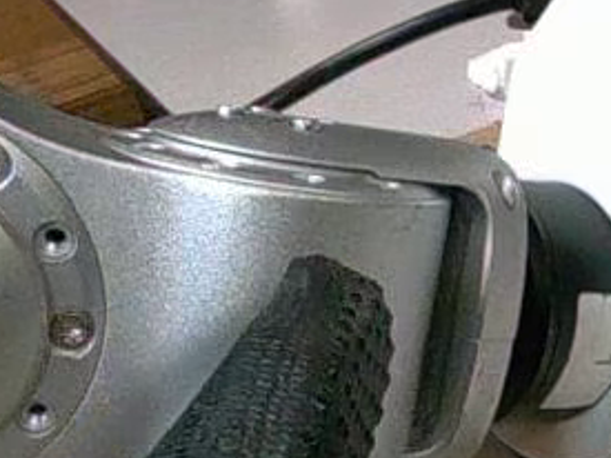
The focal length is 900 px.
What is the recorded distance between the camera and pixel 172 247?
0.413 ft

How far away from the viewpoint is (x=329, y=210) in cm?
13.1

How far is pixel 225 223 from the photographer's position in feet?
0.415

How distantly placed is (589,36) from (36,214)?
0.111 meters

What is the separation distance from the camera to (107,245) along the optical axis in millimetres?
125

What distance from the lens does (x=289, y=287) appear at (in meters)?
0.102

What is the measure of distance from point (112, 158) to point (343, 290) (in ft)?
0.135

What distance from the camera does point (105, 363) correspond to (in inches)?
5.02

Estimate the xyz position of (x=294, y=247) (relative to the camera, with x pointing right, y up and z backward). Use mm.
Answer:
(-1, -3, -130)

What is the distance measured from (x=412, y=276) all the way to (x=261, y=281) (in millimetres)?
24

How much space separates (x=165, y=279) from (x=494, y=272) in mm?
48

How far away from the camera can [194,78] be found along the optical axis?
1.735 ft

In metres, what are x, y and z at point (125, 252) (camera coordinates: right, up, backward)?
(-0.023, -0.003, -0.125)

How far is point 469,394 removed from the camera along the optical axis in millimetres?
138

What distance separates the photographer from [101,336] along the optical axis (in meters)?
0.127

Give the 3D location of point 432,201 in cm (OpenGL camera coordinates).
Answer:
(1.9, 0.4, -13.5)
